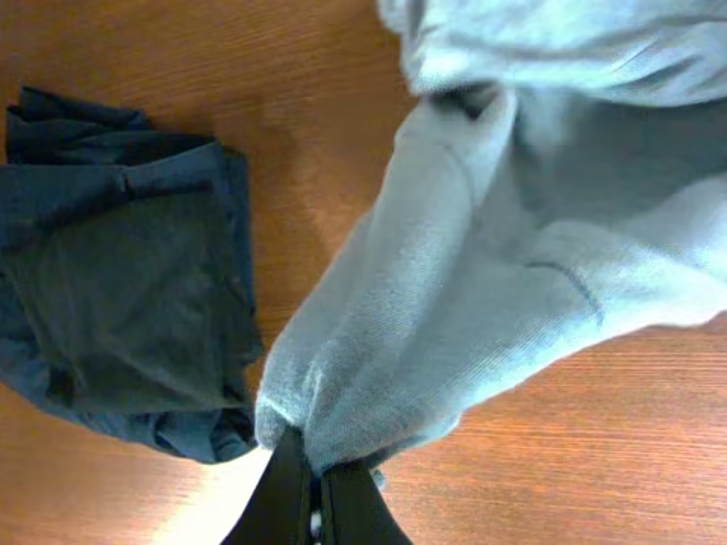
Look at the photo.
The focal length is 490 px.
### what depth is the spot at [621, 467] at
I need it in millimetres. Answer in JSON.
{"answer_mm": 307}

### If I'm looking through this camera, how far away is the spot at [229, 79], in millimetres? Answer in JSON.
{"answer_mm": 355}

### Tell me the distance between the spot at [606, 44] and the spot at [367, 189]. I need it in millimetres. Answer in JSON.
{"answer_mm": 155}

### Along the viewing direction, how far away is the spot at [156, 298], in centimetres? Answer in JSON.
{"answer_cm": 31.3}

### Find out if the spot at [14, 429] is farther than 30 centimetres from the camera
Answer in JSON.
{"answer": true}

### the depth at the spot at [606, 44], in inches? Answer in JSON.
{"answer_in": 10.1}

